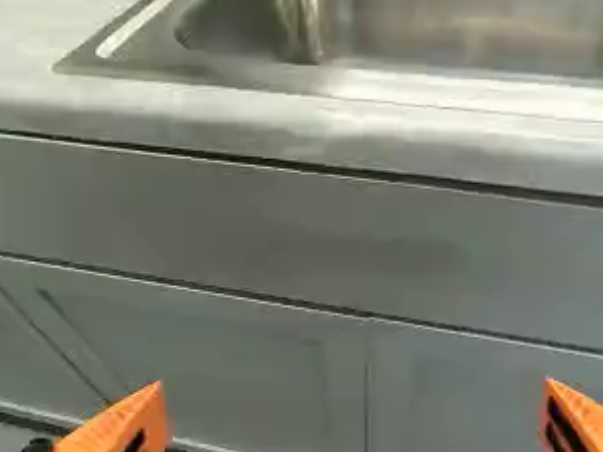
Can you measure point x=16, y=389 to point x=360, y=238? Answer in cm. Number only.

83.7

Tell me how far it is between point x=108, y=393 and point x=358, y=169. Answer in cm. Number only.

66.7

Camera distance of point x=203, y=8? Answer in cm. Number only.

46.5

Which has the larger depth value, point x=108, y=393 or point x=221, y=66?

point x=108, y=393

